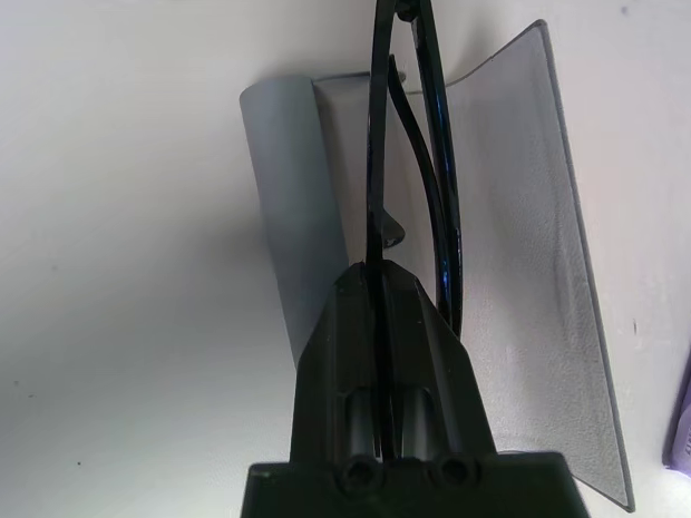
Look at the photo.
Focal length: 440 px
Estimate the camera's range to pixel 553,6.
Roughly 189mm
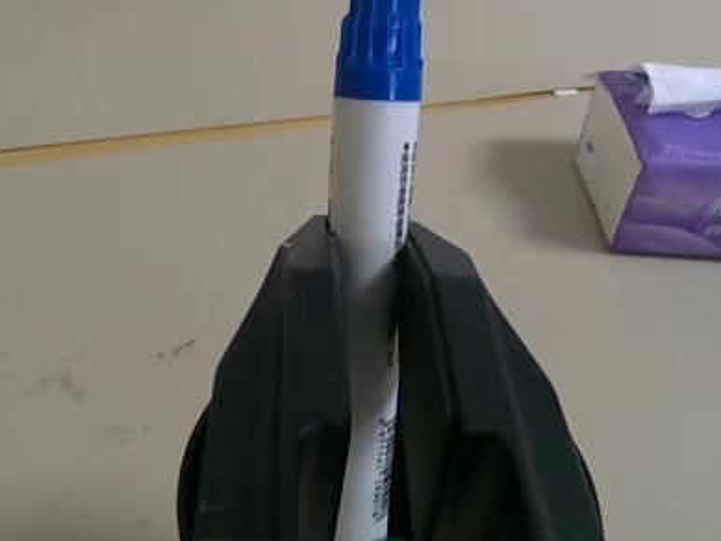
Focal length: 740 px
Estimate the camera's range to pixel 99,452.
Roughly 290mm
